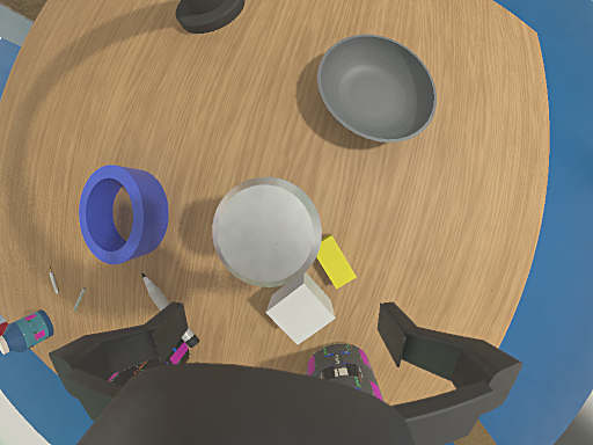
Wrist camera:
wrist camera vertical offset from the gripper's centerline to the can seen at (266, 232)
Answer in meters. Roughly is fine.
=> 0.04 metres up
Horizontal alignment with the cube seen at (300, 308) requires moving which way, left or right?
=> right
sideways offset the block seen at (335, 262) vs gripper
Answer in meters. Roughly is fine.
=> 0.04 metres to the right
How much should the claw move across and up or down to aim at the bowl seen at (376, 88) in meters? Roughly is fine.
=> 0.09 metres to the right and 0.17 metres up
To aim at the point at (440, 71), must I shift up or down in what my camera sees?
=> up
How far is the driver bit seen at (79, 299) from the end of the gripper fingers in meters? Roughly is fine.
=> 0.36 metres
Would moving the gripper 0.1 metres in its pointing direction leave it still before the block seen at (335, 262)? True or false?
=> true
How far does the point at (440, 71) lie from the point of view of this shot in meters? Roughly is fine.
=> 0.22 metres
